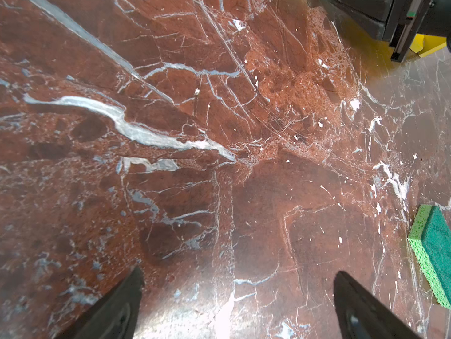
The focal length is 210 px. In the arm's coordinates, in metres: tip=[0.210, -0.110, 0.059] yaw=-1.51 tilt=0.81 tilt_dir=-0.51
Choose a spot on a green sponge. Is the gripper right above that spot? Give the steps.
Green sponge: pixel (433, 245)
Going straight down, the gripper lands at: (195, 261)
Offset right in the image ≈ 0.317 m
Offset up in the image ≈ -0.012 m (measured parallel to the ground, though from here the point appears above the landing spot)
Image right, in the arm's axes = (cos(yaw), sin(yaw)) = (cos(-1.51), sin(-1.51)) = (0.061, -0.998)
Image up, in the arm's axes = (-sin(yaw), cos(yaw)) = (0.998, 0.061)
Move = offset right * image right + offset up * image up = 0.317 * (0.061, -0.998) + (-0.012) * (0.998, 0.061) = (0.007, -0.317) m
Goal = tip + move = (0.210, -0.110) + (0.007, -0.317) = (0.217, -0.427) m
Distance to move = sqrt(0.007^2 + (-0.317)^2) = 0.317 m
Lined up (within 0.02 m)? 0.317 >= 0.02, so no
